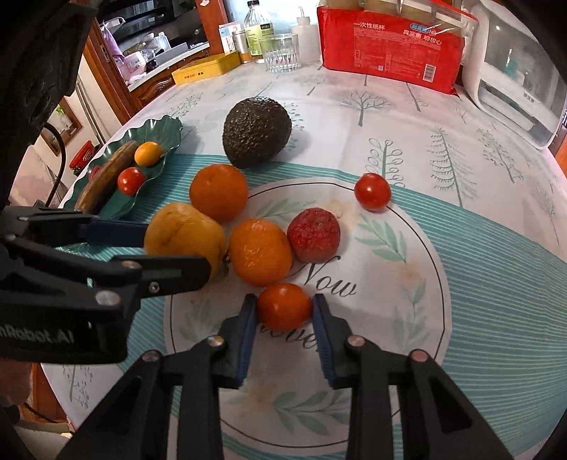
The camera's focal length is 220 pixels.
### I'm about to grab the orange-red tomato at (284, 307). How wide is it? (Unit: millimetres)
28

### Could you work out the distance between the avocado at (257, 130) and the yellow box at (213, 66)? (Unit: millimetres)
447

